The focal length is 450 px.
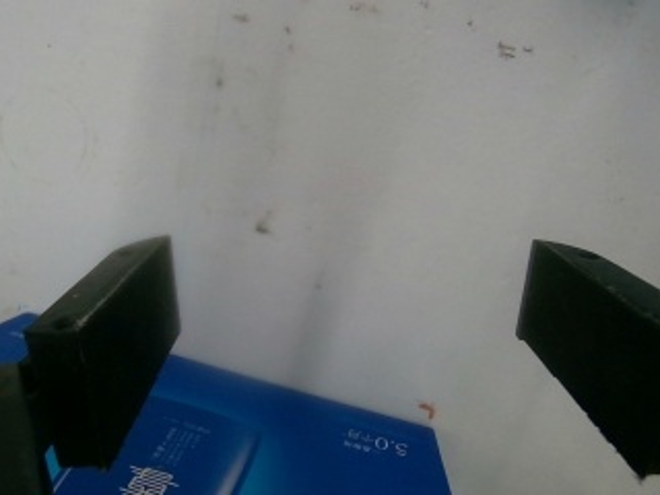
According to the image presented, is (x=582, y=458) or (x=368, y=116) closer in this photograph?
(x=368, y=116)

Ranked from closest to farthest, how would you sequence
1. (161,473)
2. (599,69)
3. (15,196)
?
(161,473), (599,69), (15,196)

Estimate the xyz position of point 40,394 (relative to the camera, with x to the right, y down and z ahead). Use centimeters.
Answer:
(-4.5, 2.3, 6.6)

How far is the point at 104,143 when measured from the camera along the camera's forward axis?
227 millimetres

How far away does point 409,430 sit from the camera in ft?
0.786

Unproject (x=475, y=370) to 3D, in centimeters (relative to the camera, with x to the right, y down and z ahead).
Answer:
(7.7, 6.5, 24.3)

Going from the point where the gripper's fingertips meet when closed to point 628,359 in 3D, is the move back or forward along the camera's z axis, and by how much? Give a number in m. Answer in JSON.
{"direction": "back", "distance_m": 0.038}

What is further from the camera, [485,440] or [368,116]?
[485,440]

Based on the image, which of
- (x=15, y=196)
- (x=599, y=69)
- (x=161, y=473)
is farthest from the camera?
(x=15, y=196)

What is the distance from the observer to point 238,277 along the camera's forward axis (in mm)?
239

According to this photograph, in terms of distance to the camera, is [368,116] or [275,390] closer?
[368,116]

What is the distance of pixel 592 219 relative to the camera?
22.4 cm

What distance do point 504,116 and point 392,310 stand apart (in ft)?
0.358

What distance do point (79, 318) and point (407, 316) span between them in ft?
0.626

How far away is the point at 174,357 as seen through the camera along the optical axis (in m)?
0.247

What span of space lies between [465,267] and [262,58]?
14.4cm

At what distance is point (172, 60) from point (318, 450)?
200mm

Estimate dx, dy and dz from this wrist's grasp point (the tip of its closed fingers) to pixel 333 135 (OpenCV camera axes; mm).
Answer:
(-2, -63, 107)

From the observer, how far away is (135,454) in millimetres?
172

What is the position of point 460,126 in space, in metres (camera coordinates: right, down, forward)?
(0.062, -0.058, 0.218)

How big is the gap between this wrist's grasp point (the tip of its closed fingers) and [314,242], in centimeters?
12.0

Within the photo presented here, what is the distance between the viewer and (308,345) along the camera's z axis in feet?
0.802

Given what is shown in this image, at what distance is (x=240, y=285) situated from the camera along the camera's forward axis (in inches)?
9.43

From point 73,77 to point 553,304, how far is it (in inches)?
9.43

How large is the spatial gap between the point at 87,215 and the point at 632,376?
0.245 metres

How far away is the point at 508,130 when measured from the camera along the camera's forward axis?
21.7 cm

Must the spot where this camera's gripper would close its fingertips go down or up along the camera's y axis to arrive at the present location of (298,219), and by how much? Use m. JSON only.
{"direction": "up", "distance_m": 0.022}
